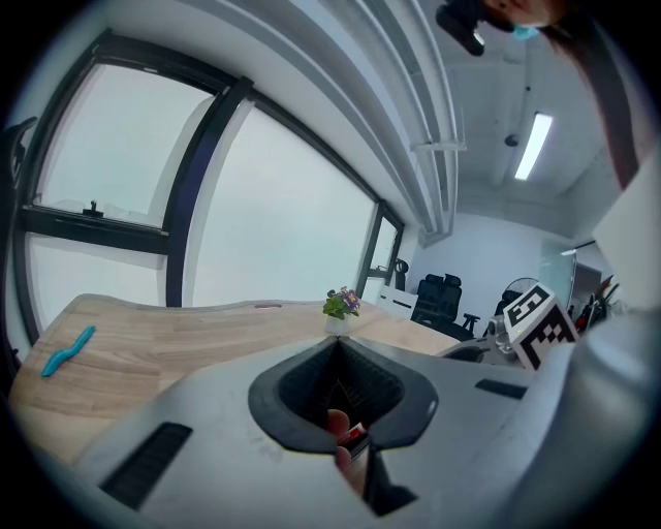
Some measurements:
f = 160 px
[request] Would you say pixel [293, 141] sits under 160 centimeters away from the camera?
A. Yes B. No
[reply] A
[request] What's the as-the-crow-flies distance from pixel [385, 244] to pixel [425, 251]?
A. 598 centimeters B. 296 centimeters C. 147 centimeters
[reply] C
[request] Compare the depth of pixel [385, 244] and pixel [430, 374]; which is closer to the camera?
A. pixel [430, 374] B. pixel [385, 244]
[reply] A
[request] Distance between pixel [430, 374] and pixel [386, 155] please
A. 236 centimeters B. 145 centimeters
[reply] B
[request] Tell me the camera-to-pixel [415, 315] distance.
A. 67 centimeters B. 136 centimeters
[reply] B
